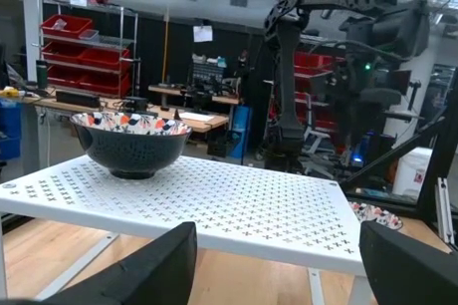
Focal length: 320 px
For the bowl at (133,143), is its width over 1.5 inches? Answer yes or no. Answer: yes
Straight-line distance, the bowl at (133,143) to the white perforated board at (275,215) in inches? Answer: 5.6
